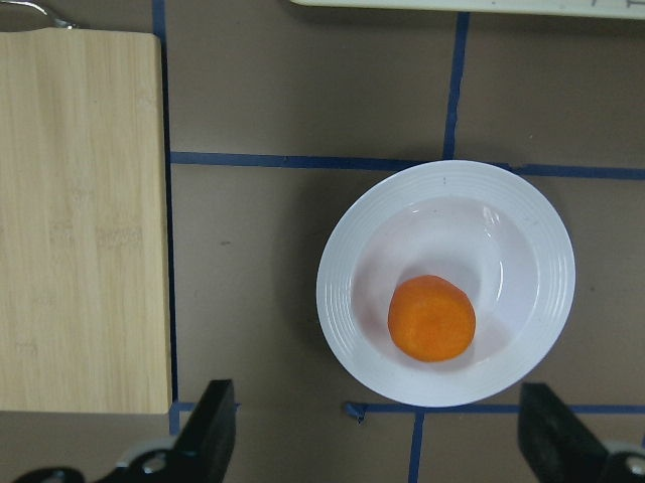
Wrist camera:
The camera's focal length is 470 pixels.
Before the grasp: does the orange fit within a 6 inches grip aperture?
Yep
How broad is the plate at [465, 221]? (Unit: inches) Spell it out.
Nine inches
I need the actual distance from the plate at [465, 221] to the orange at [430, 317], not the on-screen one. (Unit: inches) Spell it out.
Four inches
